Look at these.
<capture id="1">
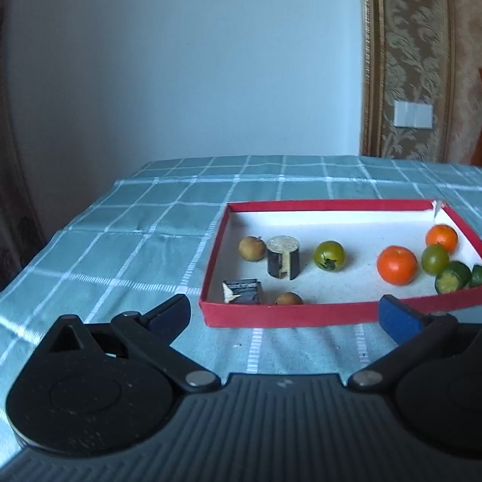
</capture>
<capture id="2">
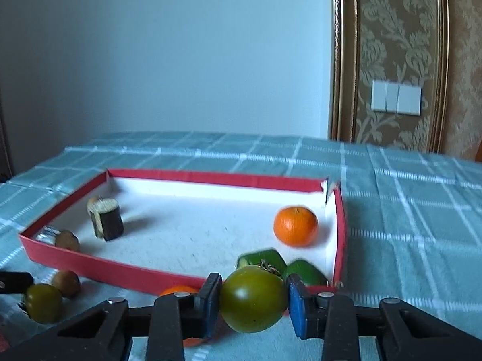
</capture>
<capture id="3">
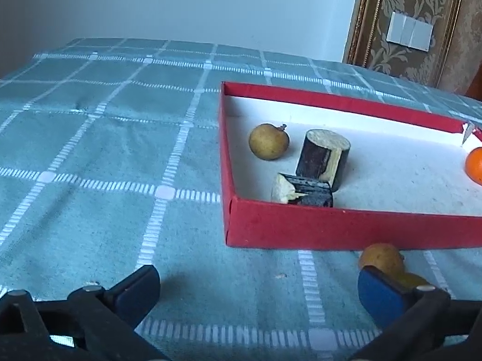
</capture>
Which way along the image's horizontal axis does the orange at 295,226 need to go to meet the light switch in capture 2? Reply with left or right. right
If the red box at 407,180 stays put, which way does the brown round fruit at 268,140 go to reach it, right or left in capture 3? right
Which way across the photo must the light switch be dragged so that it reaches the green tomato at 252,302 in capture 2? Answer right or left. left
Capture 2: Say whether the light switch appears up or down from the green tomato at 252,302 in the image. up
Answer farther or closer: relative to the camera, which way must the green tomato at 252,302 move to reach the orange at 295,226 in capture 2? farther
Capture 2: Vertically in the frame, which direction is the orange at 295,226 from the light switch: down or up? down
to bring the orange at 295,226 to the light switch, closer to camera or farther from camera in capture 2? farther
